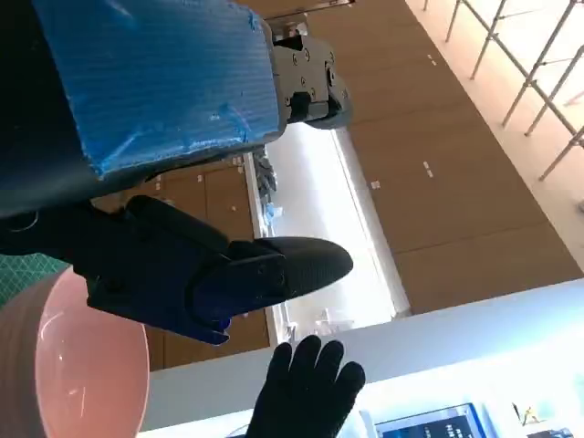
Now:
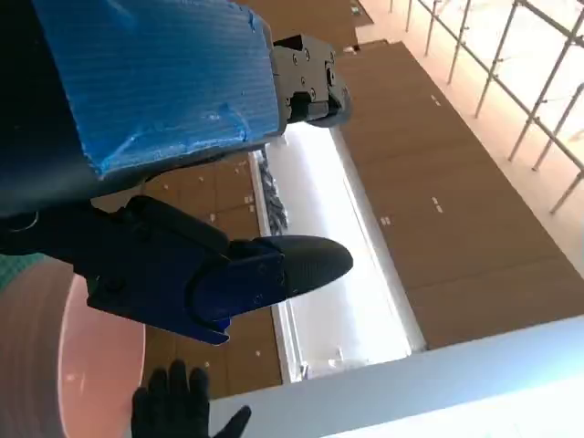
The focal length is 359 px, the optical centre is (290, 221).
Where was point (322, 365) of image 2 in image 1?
[309, 325]
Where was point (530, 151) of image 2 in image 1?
[524, 115]
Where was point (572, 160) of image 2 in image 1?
[565, 125]
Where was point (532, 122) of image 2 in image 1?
[529, 86]
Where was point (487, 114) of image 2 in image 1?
[484, 76]
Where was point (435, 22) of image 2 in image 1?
out of view
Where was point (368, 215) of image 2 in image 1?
[358, 180]
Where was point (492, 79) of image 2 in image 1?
[491, 38]
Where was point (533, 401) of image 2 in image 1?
[511, 364]
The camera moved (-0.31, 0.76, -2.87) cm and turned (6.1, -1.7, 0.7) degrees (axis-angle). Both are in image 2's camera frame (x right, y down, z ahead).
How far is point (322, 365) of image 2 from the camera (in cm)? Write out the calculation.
In image 1: (309, 325)
Lens distortion: small
Without the rotation = (309, 325) rotated by (-6.1, 1.7, -0.7) degrees = (322, 368)
Disparity in y = 368 - 365 = 3 px, too small to triangulate
Depth ~ 192.3 cm
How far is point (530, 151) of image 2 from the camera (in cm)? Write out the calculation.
In image 1: (524, 115)
Lens distortion: small
Without the rotation = (524, 115) rotated by (-6.1, 1.7, -0.7) degrees = (532, 151)
Disparity in x = 532 - 530 = 2 px, too small to triangulate
Depth ~ 271.0 cm
